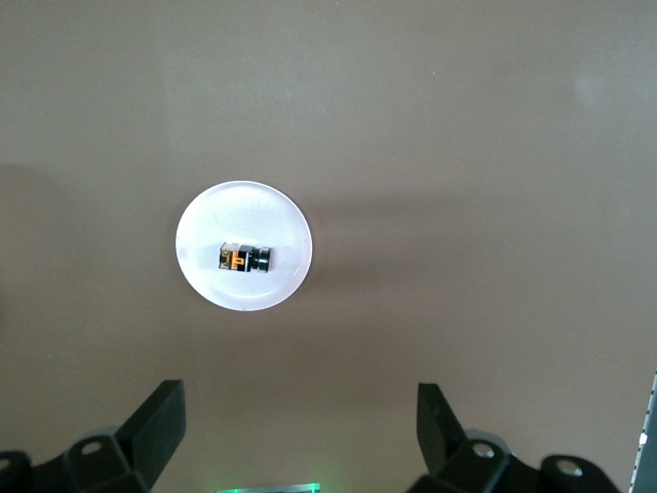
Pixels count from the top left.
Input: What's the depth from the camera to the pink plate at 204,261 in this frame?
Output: Around 558 mm.
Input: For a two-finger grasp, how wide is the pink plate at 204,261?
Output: Around 186 mm.
